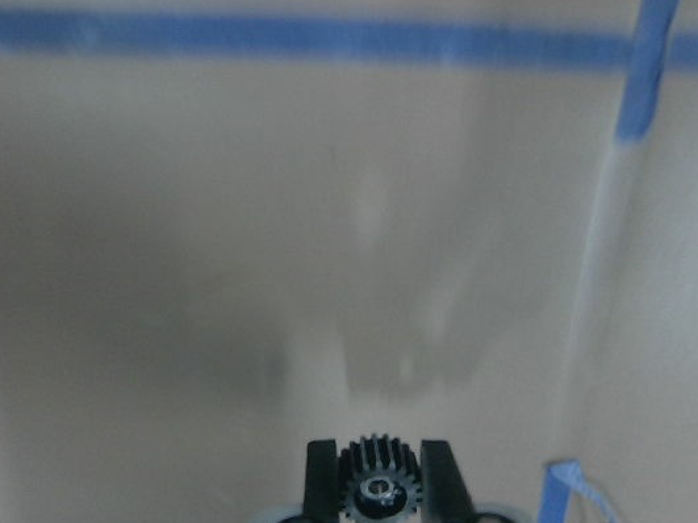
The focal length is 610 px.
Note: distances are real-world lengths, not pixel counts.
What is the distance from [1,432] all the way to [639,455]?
22.3cm

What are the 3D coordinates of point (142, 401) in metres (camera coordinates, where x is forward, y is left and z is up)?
(0.200, 0.068, -0.046)

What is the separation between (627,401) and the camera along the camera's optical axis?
215 millimetres

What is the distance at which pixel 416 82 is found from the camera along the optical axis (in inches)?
7.03

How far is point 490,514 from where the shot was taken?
11.8cm

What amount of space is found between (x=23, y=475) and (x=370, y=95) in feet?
0.561

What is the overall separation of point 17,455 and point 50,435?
1.4cm

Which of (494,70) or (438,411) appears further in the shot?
(438,411)

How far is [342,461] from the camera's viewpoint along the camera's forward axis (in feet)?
0.487

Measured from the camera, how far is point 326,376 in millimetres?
201

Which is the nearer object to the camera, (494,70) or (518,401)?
(494,70)

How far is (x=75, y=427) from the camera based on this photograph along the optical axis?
0.659 ft

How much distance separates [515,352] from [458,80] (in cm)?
8.9

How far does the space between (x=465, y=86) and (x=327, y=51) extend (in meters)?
0.042

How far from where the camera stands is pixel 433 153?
18.3 centimetres

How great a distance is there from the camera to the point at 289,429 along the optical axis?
20.7 centimetres

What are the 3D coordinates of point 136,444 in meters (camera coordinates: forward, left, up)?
(0.205, 0.072, -0.062)

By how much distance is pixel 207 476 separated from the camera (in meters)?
0.211

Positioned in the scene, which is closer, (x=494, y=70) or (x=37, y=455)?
(x=494, y=70)

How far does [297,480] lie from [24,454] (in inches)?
3.66

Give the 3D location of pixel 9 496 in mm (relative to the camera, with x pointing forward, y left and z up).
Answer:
(207, 117, -81)
